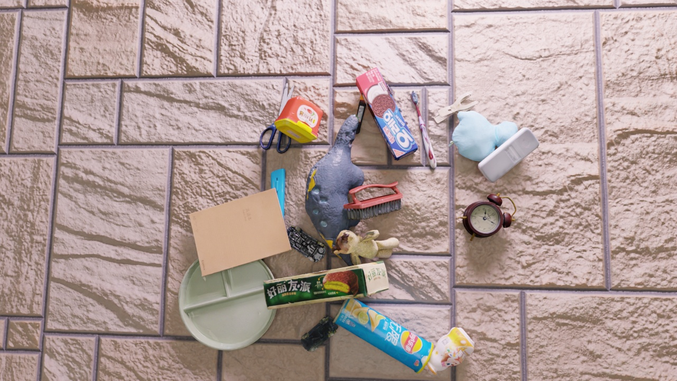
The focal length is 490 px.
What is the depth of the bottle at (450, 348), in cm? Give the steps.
Edge pixels: (428, 369), (468, 334)
Real span across the line of sight ≈ 11.1 cm
Span in the image = √((468 − 428)² + (369 − 334)²) = 53 px
Depth = focal length × real span / span in the image = 490 × 11.1 / 53 = 102.6 cm
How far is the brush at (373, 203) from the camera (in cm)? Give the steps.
Edge pixels: (343, 208), (401, 192)
Real span across the line of sight ≈ 12.9 cm
Span in the image = √((401 − 343)² + (208 − 192)²) = 60 px
Depth = focal length × real span / span in the image = 490 × 12.9 / 60 = 105.3 cm
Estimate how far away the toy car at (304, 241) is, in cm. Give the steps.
Edge pixels: (286, 230), (324, 255)
Real span across the line of sight ≈ 10.3 cm
Span in the image = √((324 − 286)² + (255 − 230)²) = 45 px
Depth = focal length × real span / span in the image = 490 × 10.3 / 45 = 112.2 cm
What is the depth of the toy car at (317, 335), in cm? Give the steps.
Edge pixels: (302, 346), (333, 319)
Real span across the line of sight ≈ 9.1 cm
Span in the image = √((333 − 302)² + (346 − 319)²) = 41 px
Depth = focal length × real span / span in the image = 490 × 9.1 / 41 = 108.8 cm
